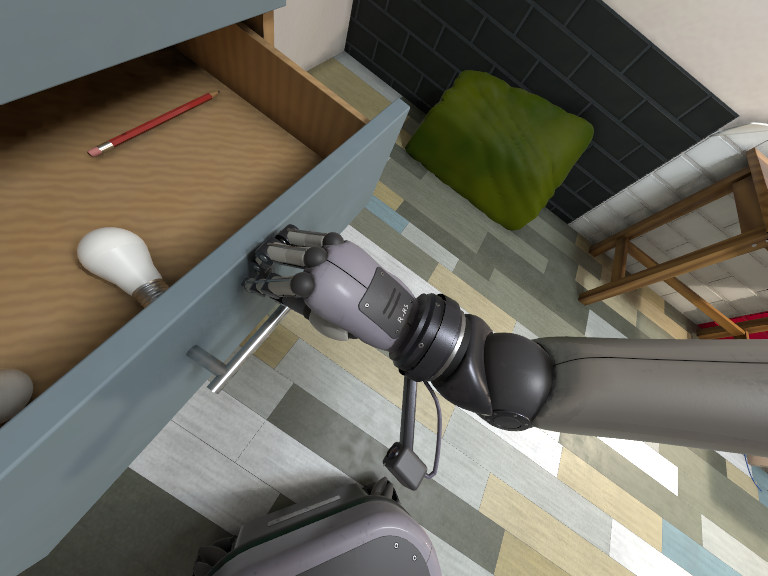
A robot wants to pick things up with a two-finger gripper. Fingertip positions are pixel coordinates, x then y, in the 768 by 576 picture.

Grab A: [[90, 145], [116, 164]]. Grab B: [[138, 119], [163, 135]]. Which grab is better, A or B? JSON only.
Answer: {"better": "B", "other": "off_balance"}

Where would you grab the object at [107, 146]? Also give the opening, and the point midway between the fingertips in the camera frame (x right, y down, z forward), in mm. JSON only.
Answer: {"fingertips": [[141, 112], [176, 134]], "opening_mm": 45, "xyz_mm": [-270, -197, 335]}

